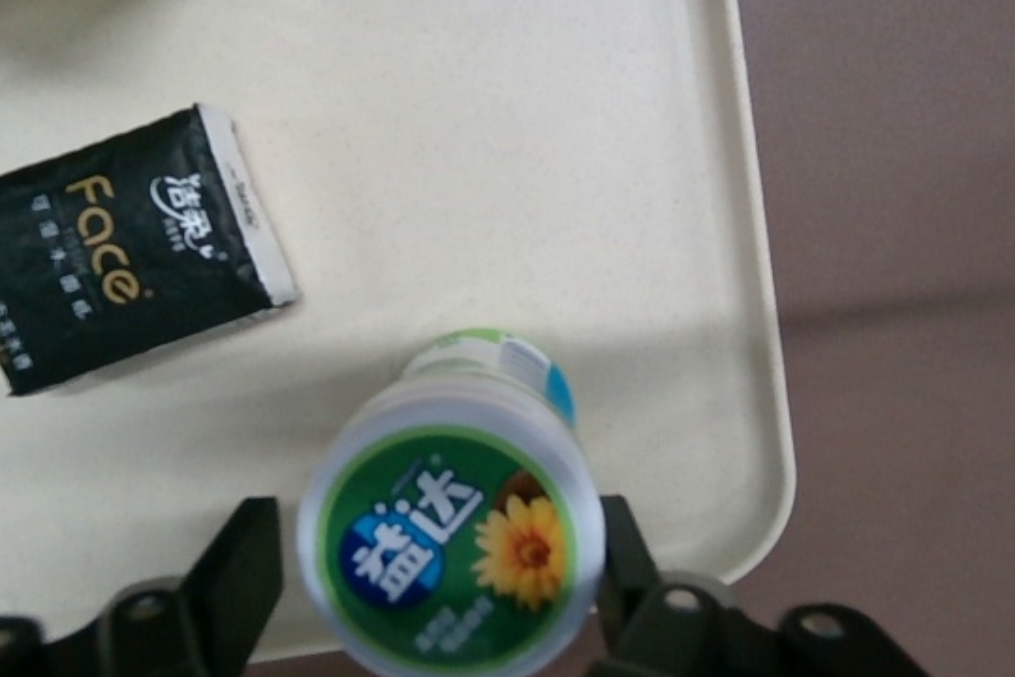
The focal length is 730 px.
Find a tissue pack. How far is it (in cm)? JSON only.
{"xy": [111, 251], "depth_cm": 17.6}
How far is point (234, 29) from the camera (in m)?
0.199
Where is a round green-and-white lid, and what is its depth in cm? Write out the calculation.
Location: (446, 546)
Edges: (297, 535), (602, 535)
Apparent size = 602 - 297 = 305 px
True size: about 5.6 cm
Distance from the camera = focal length * true size / apparent size = 730 * 5.6 / 305 = 13.4 cm
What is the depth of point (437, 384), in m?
0.134
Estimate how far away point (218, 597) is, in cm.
11.5
